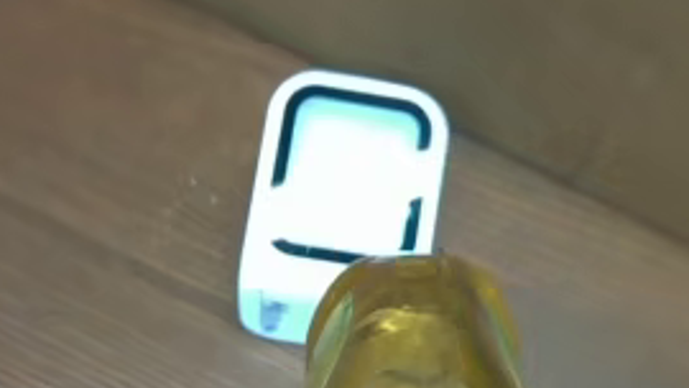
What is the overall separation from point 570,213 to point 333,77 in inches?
6.80

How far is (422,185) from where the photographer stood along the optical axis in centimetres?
40.1

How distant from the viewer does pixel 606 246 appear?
47.6 centimetres

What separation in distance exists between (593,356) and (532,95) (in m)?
0.149

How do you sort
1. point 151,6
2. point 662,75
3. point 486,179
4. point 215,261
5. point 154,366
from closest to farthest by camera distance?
point 662,75
point 154,366
point 215,261
point 486,179
point 151,6

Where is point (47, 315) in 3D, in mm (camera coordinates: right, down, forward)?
(-151, 63, 443)

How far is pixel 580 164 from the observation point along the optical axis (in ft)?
1.577

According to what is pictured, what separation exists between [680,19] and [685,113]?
0.199 ft

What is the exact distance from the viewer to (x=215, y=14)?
544mm

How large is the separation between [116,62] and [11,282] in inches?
5.81

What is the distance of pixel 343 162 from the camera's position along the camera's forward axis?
403 millimetres

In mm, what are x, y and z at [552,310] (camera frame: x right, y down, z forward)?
(118, 66, 456)

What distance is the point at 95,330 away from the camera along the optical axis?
17.34 inches

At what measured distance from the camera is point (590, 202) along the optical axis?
491 mm

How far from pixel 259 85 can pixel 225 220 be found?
0.307 feet

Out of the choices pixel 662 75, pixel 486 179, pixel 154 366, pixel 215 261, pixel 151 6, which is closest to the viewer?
pixel 662 75

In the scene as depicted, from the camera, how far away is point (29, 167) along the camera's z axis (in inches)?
19.08

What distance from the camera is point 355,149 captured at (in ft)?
1.325

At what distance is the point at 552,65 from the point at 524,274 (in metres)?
0.119

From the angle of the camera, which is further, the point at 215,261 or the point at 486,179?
the point at 486,179

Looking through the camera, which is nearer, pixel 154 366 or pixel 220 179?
pixel 154 366

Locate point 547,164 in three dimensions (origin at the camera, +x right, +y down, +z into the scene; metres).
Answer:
(0.125, -0.018, 0.498)

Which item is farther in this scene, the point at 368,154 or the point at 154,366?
the point at 154,366
